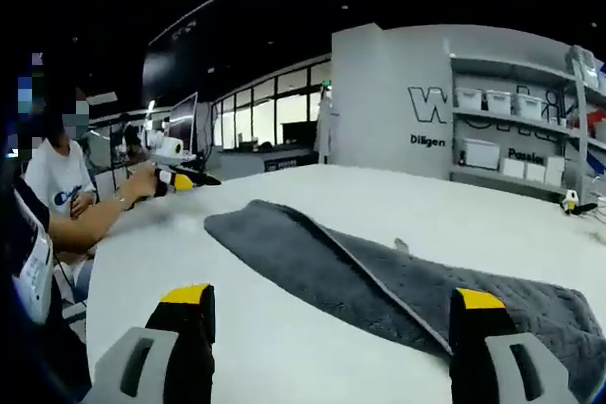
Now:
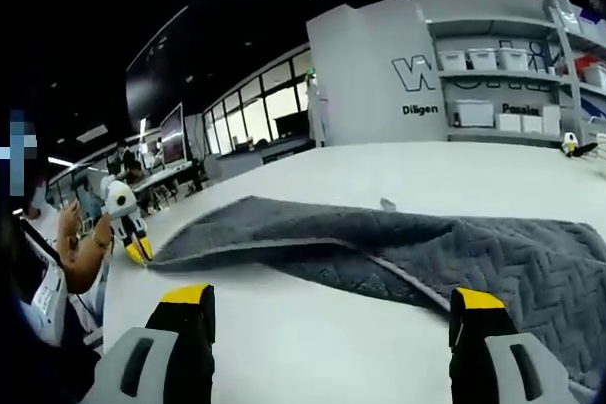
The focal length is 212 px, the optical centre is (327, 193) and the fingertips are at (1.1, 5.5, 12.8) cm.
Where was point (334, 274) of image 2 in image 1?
[347, 310]
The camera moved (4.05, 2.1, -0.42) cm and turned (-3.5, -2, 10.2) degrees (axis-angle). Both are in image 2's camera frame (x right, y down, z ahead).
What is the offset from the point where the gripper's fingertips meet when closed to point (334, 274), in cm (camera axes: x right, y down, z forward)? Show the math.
In image 1: (347, 310)
Lens distortion: too large to triangulate
Depth ~ 20.2 cm
Right of the camera ~ 0.7 cm
Down from the camera ~ 8.1 cm
Offset = (right, down, depth) - fingertips = (0.7, 8.1, 20.2) - (1.1, 5.5, 12.8) = (-0.4, 2.6, 7.4) cm
If I closed now, would that point be between the fingertips? no
